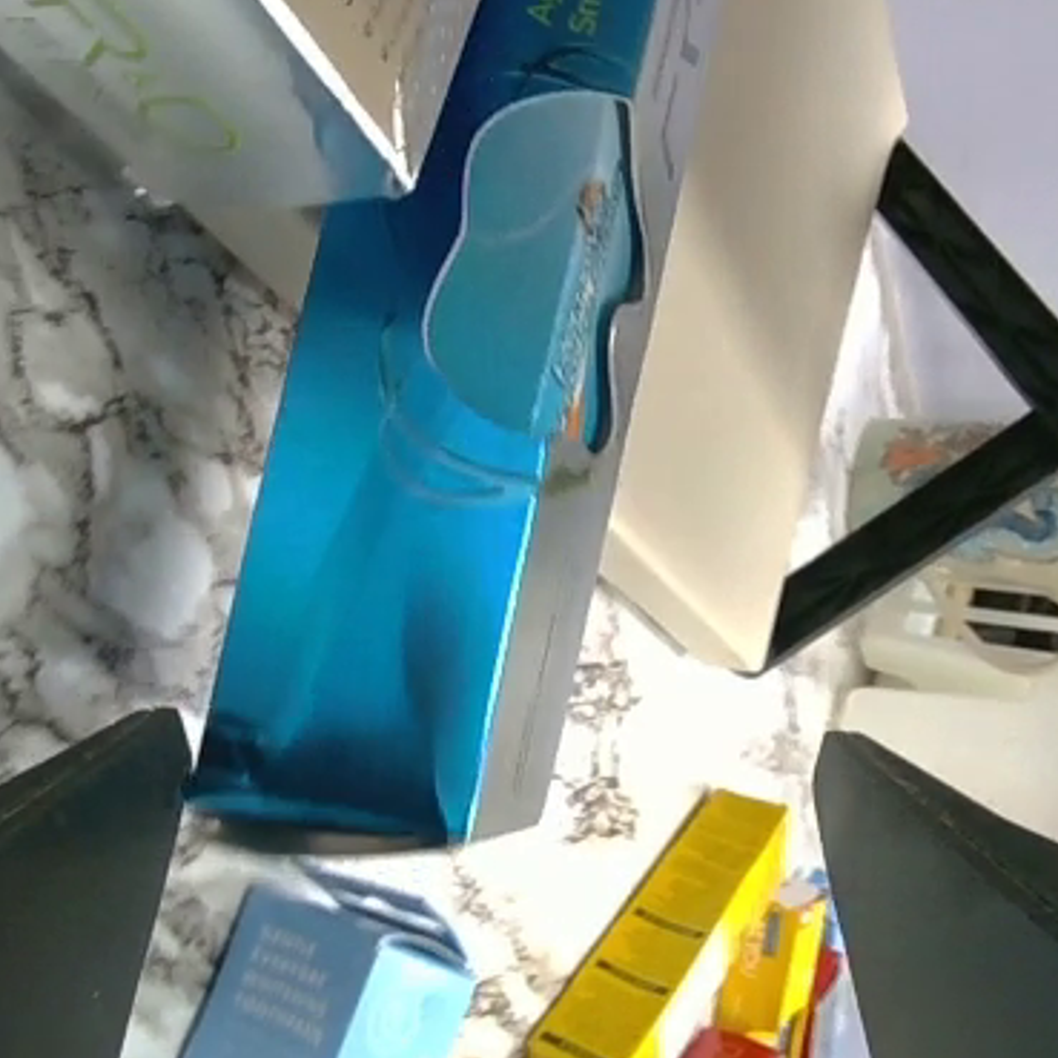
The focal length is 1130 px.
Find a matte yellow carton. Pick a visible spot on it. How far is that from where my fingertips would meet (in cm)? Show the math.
Where the fingertips would meet: pixel (498, 757), depth ≈ 14.9 cm
Matte yellow carton: pixel (606, 1045), depth ≈ 35.8 cm
Forward = object depth − fingertip depth = 35.8 − 14.9 = 20.9 cm
Right of the fingertips ≈ 2.5 cm
Down from the fingertips ≈ 11.8 cm
Total distance = √(forward² + right² + down²) = √(20.9² + 2.5² + 11.8²) = 24.1 cm
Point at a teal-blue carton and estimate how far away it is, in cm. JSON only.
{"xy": [339, 996], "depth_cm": 20.7}
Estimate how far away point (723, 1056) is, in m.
0.507
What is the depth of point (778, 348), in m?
0.378
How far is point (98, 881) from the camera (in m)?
0.119
